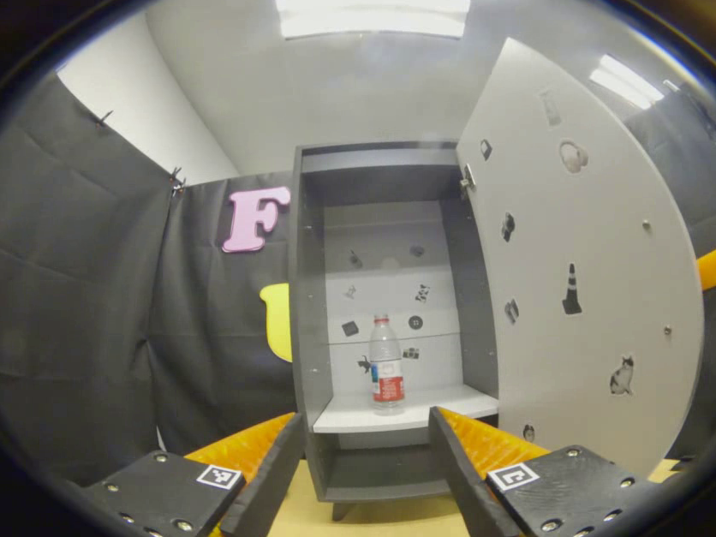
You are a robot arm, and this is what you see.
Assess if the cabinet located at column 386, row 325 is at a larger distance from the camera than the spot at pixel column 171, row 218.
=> Nope.
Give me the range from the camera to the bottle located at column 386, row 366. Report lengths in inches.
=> Somewhere near 19.6 in.
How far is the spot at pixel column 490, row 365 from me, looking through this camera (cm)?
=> That's 49.4 cm.
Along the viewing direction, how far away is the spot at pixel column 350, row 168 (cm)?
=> Estimated at 58.5 cm.
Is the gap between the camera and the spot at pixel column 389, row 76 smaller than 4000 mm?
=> Yep.
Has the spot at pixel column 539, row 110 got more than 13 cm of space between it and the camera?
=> Yep.
